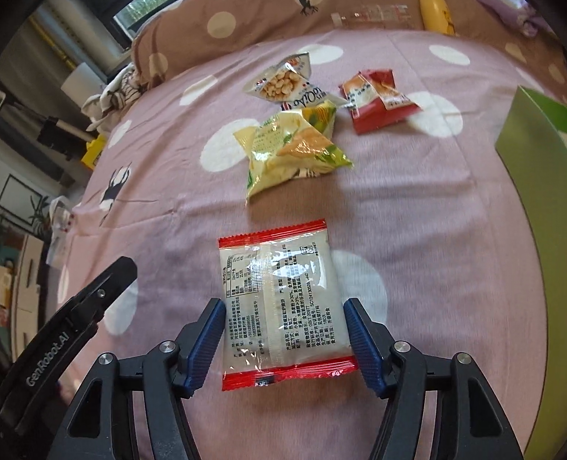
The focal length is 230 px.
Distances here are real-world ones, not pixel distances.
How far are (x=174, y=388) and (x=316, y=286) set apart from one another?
0.276 feet

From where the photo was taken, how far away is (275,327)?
10.9cm

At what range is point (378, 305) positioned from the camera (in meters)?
0.113

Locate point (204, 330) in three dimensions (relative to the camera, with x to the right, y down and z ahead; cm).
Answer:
(-3.3, 4.1, 8.4)

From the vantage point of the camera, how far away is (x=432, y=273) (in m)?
0.110

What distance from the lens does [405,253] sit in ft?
0.395

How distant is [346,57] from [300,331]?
1.020ft

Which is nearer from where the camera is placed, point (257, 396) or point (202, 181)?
point (257, 396)

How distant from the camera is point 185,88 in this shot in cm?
31.5

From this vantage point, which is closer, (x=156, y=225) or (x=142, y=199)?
(x=156, y=225)

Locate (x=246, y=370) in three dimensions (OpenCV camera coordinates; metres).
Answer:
(-0.019, 0.071, 0.099)

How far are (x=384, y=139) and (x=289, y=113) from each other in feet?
0.258

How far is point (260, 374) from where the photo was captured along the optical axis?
9.7 cm

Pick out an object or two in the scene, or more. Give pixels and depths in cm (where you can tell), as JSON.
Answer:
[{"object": "peanut packet", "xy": [283, 84], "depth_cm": 16.0}, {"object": "red-edged white snack packet", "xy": [283, 304], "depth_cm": 11.4}, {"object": "red packet", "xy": [379, 101], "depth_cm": 15.4}, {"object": "green box", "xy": [538, 197]}, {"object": "pink spotted bedspread", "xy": [416, 197], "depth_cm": 13.2}, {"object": "yellow packet", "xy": [290, 153], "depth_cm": 14.0}]

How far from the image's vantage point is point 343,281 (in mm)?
126

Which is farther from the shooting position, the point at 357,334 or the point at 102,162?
the point at 102,162

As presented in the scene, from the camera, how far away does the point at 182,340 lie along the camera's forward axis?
0.075 meters

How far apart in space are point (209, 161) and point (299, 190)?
0.104 meters
